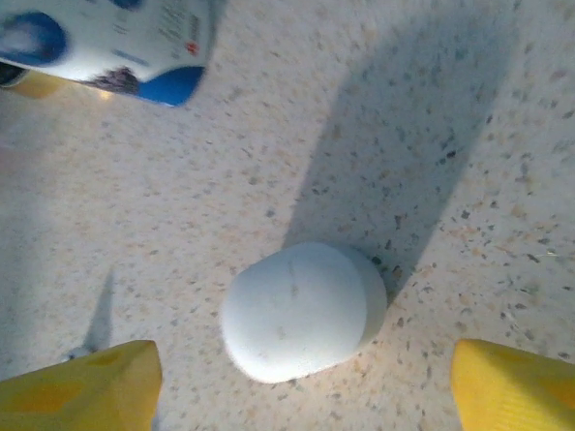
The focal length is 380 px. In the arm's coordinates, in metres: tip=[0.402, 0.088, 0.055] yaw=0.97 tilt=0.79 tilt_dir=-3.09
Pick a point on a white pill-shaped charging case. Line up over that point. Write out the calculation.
White pill-shaped charging case: at (302, 310)
Spot straight below the gripper: (347, 344)
Gap right in the image ≈ -0.013 m
Gap up in the image ≈ 0.009 m
Image right, in the arm's axes = (cos(yaw), sin(yaw)) = (cos(0.97), sin(0.97)) = (0.565, 0.825)
Image up, in the arm's axes = (-sin(yaw), cos(yaw)) = (-0.825, 0.565)
Move = gap right * image right + gap up * image up = -0.013 * (0.565, 0.825) + 0.009 * (-0.825, 0.565) = (-0.015, -0.006) m
Goal = tip + move = (0.402, 0.088) + (-0.015, -0.006) = (0.387, 0.082) m
Distance to move = sqrt((-0.015)^2 + (-0.006)^2) = 0.016 m
Lined up before moving (within 0.02 m)? 0.016 < 0.02, so yes
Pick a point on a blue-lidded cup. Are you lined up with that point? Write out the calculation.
Blue-lidded cup: at (105, 32)
Spot straight below the gripper: (347, 344)
Gap right in the image ≈ -0.080 m
Gap up in the image ≈ 0.111 m
Image right, in the arm's axes = (cos(yaw), sin(yaw)) = (cos(0.97), sin(0.97)) = (0.565, 0.825)
Image up, in the arm's axes = (-sin(yaw), cos(yaw)) = (-0.825, 0.565)
Move = gap right * image right + gap up * image up = -0.080 * (0.565, 0.825) + 0.111 * (-0.825, 0.565) = (-0.137, -0.003) m
Goal = tip + move = (0.402, 0.088) + (-0.137, -0.003) = (0.265, 0.085) m
Distance to move = sqrt((-0.137)^2 + (-0.003)^2) = 0.137 m
Lined up (within 0.02 m)? 0.137 >= 0.02, so no
